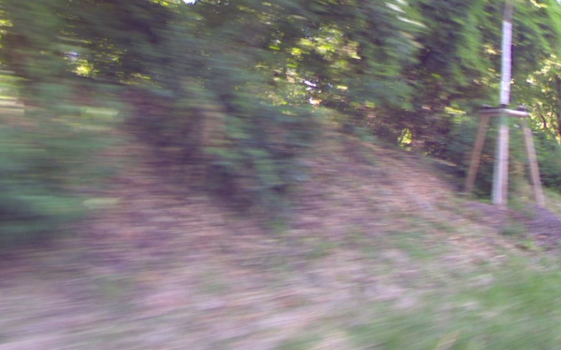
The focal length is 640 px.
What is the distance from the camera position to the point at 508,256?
6.57 m

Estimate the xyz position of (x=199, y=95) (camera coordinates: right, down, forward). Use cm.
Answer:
(-71, -67, 549)

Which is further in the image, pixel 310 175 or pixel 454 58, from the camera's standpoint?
pixel 454 58

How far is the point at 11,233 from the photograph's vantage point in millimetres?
3639

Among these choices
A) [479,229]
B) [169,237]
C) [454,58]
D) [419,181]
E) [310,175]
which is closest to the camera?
[169,237]

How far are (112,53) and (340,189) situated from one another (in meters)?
2.98

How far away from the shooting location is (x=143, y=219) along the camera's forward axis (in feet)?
16.2

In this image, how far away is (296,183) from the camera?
20.2 ft

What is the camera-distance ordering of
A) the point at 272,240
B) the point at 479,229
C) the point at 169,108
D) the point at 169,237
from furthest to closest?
the point at 479,229, the point at 169,108, the point at 272,240, the point at 169,237

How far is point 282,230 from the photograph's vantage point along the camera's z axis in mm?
5395

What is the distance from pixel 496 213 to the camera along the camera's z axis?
786 centimetres

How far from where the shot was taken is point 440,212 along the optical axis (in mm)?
7279

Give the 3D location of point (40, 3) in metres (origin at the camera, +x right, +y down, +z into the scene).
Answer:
(-2.51, -1.73, 6.47)

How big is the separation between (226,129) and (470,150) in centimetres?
454

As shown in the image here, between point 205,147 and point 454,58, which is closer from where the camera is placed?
point 205,147

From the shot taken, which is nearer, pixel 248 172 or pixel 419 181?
pixel 248 172

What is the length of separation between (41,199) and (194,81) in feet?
7.33

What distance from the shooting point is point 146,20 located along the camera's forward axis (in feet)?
24.7

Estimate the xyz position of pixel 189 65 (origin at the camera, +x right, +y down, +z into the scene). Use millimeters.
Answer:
(-879, -1005, 6007)

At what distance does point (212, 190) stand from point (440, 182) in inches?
158

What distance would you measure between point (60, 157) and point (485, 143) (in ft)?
21.5

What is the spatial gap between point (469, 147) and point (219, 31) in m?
4.29

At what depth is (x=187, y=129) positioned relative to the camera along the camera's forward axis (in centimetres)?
553
